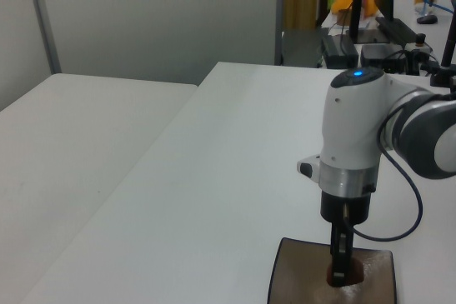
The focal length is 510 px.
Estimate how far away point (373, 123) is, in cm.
71.4
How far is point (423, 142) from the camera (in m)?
0.659
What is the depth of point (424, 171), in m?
0.682
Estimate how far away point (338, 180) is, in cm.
76.2
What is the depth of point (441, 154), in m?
0.652
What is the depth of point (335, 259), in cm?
80.4
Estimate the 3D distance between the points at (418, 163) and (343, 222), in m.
0.161
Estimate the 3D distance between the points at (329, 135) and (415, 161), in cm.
12.5
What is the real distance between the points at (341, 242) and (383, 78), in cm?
25.7
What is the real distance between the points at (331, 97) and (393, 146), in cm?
11.5
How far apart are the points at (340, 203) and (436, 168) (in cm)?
15.6
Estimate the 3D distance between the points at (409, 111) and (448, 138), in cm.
7.4
